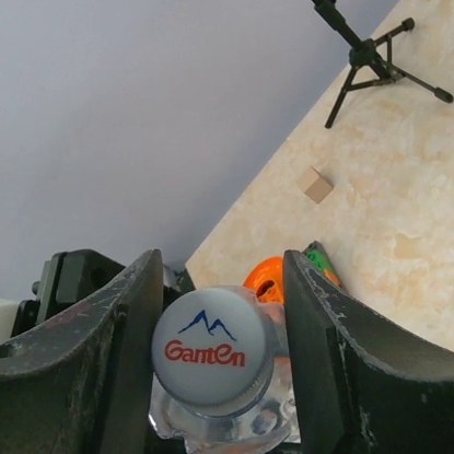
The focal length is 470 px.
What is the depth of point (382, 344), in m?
0.08
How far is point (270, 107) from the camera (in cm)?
79.4
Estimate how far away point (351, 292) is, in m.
0.51
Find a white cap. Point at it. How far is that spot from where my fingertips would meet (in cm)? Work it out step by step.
Where the fingertips would meet: at (223, 260), depth ≈ 14.9 cm
White cap: at (211, 358), depth ≈ 10.9 cm
Ahead = object depth - fingertip depth = 10.9 - 14.9 = -4.0 cm
Right of the fingertips ≈ -0.2 cm
Down from the fingertips ≈ 1.7 cm
Total distance = √(ahead² + right² + down²) = √((-4.0)² + (-0.2)² + 1.7²) = 4.4 cm
